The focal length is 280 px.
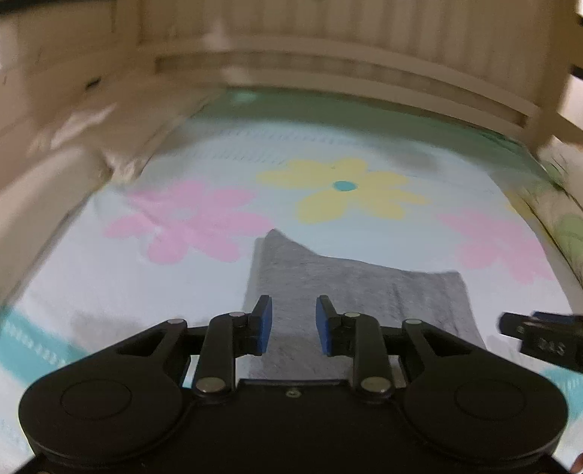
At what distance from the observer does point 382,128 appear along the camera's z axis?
880 mm

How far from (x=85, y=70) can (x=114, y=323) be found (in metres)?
0.87

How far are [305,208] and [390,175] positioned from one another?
0.27 metres

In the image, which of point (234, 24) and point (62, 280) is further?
point (234, 24)

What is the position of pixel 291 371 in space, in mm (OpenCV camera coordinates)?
(0, 149, 284)

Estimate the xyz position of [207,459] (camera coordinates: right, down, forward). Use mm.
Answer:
(-16, 41, 37)

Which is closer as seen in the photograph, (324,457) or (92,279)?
(324,457)

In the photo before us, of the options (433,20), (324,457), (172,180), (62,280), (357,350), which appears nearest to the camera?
(324,457)

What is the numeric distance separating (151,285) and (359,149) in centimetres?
62.3

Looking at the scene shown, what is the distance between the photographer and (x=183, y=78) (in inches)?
37.08

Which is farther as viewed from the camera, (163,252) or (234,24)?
(234,24)

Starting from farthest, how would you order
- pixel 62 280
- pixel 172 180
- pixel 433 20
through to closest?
pixel 433 20 → pixel 172 180 → pixel 62 280

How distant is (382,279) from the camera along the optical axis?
40.2cm

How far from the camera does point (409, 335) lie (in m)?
0.08

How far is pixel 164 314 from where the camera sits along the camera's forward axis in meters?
0.33

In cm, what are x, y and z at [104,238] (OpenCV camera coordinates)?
(-33.3, 0.2, 41.6)

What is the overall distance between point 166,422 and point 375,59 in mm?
1150

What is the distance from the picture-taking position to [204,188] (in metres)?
0.54

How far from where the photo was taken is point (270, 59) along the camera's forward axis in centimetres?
92.3

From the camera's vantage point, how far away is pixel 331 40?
2.777 feet

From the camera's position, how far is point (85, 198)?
1.618 ft

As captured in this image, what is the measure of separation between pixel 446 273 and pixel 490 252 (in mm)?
160

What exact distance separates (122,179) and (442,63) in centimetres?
119.9
